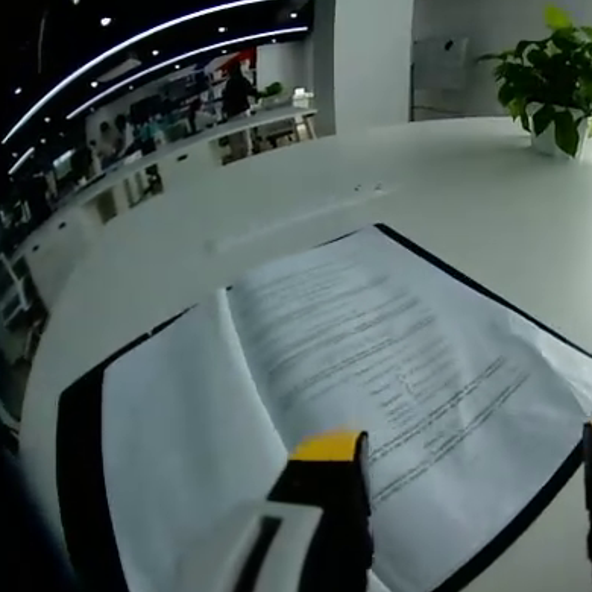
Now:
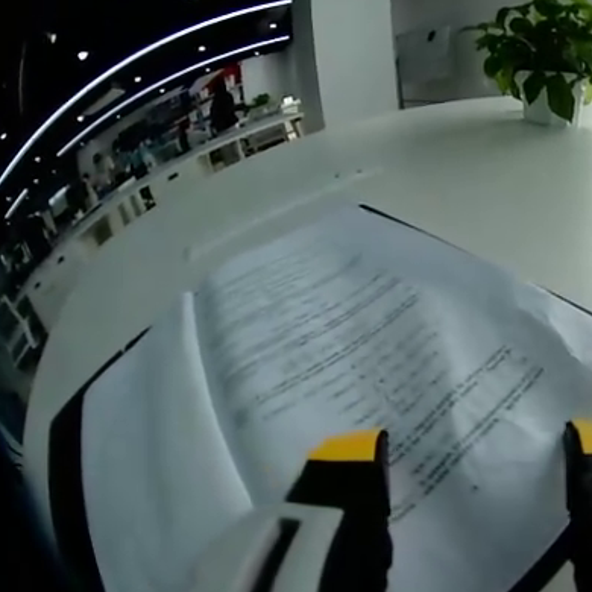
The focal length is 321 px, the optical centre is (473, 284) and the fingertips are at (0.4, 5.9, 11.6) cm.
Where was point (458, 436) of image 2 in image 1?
[463, 423]
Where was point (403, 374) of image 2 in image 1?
[423, 373]
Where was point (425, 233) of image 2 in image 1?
[439, 258]
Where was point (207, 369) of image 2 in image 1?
[249, 361]
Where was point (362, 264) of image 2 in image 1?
[384, 282]
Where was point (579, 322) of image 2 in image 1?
[557, 347]
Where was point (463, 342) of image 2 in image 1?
[470, 353]
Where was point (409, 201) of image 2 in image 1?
[422, 220]
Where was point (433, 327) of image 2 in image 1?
[447, 340]
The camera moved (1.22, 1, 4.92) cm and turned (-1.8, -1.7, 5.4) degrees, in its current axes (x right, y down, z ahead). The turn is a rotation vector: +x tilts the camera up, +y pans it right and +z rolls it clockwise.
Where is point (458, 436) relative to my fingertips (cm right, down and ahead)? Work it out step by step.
Match in image 1: (463, 423)
Lens distortion: large, but it mostly cancels out here
With the camera's turn undone = (463, 423) rotated by (1.8, 1.7, -5.4) degrees = (485, 411)
Parallax in x = 485 - 458 = 27 px
Pixels from centre = 485 - 473 = 12 px
Depth = (focal length * move right - pixels from centre * move ahead) / parallax = (321 * 1.22 - 12 * 4.92) / 27 = (391.62 - 59.04) / 27 = 332.58 / 27 = 12.3 cm
Right of the camera: about -0.6 cm
Down from the camera: about 6.3 cm
From the fingertips = (right, down, depth) - fingertips = (-0.6, 6.3, 12.3) - (0.4, 5.9, 11.6) = (-1.0, 0.4, 0.7) cm
Would the fingertips close on that exact spot? maybe
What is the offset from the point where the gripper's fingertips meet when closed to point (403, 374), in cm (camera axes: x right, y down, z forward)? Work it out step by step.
Match in image 1: (423, 373)
Lens distortion: small
With the camera's turn undone = (423, 373) rotated by (1.8, 1.7, -5.4) degrees = (441, 366)
Parallax in x = 441 - 403 = 38 px
Pixels from centre = 441 - 473 = -32 px
Depth = (focal length * move right - pixels from centre * move ahead) / parallax = (321 * 1.22 - (-32) * 4.92) / 38 = (391.62 - (-157.44)) / 38 = 549.06 / 38 = 14.4 cm
Right of the camera: about -3.3 cm
Down from the camera: about 4.2 cm
From the fingertips = (right, down, depth) - fingertips = (-3.3, 4.2, 14.4) - (0.4, 5.9, 11.6) = (-3.7, -1.7, 2.8) cm
Would the fingertips close on that exact spot? no
